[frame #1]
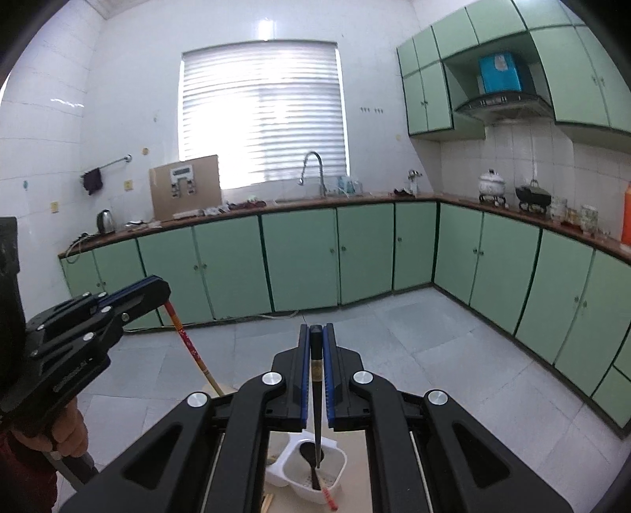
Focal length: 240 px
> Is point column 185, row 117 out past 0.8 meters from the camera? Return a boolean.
true
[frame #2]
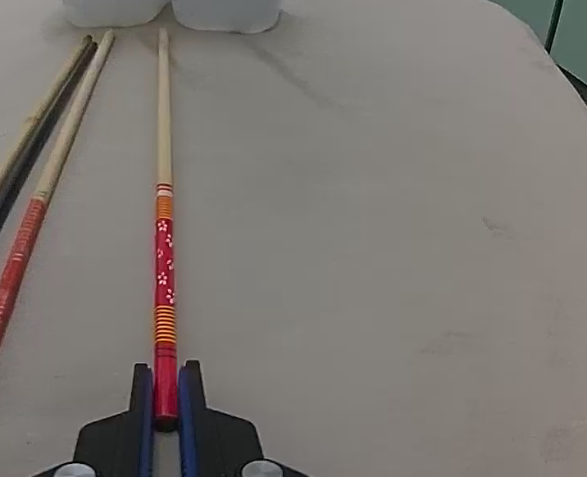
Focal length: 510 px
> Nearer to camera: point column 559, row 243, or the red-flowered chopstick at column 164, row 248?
The red-flowered chopstick at column 164, row 248 is closer to the camera.
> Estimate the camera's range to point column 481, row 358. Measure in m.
It's about 0.14 meters away.
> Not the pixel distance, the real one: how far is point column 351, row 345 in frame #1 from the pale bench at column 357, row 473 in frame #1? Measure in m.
1.10 meters or so.
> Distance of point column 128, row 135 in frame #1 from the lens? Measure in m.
It's roughly 1.39 meters from the lens.
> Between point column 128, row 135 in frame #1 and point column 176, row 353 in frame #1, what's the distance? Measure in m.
The distance is about 1.87 meters.
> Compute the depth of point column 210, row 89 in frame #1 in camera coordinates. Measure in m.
Somewhere near 1.50 meters.
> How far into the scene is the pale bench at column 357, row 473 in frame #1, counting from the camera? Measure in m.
About 0.29 meters.
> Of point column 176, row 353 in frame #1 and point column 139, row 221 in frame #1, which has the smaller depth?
Closer: point column 176, row 353 in frame #1
